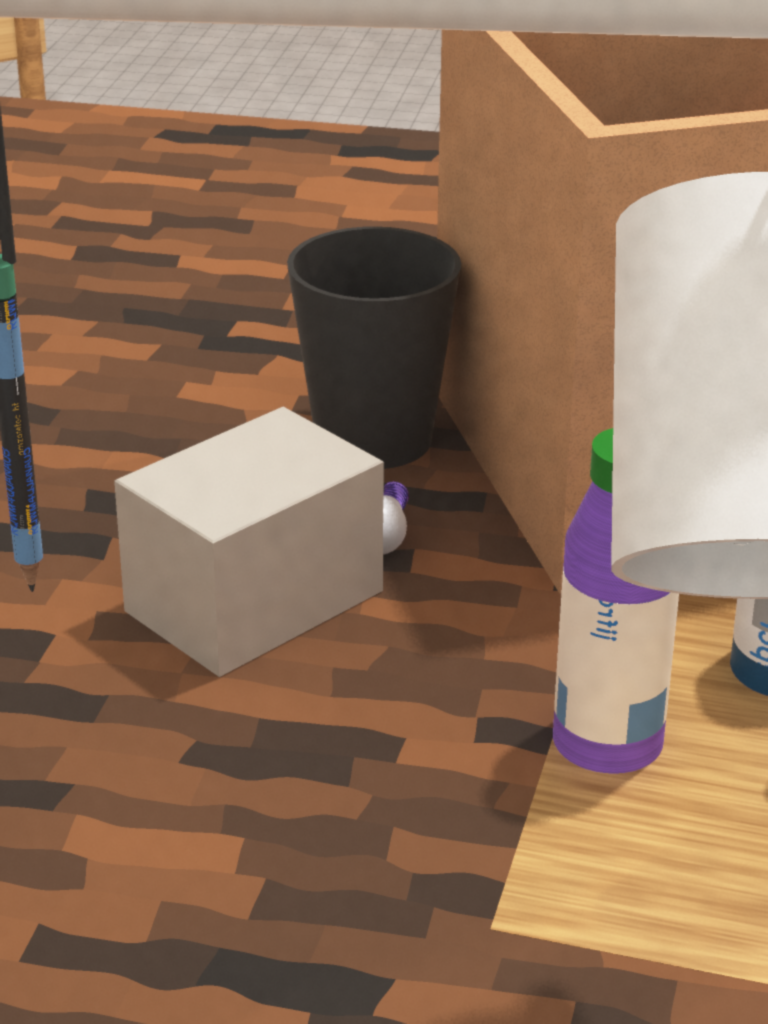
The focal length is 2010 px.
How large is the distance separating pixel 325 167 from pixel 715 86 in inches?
15.03

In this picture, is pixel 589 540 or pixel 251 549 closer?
pixel 589 540

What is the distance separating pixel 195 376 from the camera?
1093 mm

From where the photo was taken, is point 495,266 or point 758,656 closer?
point 758,656

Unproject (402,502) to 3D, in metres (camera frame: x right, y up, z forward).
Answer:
(0.009, 0.005, 0.956)

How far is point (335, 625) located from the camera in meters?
0.90

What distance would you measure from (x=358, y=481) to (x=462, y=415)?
0.17 metres

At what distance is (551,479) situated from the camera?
907 millimetres

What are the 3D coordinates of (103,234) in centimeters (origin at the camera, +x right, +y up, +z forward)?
(-17.4, 17.2, 124.8)

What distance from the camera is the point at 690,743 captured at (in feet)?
2.71

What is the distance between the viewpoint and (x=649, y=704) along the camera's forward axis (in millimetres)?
797

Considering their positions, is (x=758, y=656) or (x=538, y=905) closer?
(x=538, y=905)

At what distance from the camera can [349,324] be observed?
3.142 ft

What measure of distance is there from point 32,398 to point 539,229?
327 millimetres

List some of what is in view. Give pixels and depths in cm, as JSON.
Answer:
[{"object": "mug", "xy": [692, 389], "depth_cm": 55.1}, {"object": "bottle", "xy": [609, 643], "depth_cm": 77.7}]

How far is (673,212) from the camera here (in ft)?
1.86

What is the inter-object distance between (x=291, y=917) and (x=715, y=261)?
31.3cm

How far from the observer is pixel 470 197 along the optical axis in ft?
3.18
